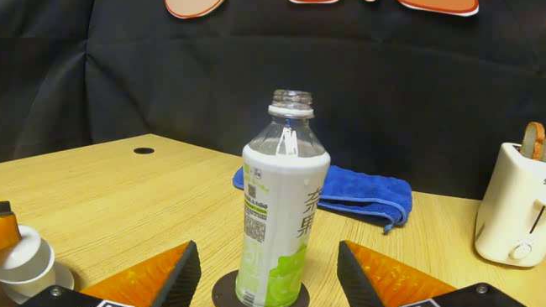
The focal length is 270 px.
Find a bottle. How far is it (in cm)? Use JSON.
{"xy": [284, 155], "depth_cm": 15.1}
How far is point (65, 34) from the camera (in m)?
0.704
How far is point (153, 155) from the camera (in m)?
0.583
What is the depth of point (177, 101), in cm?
65.0
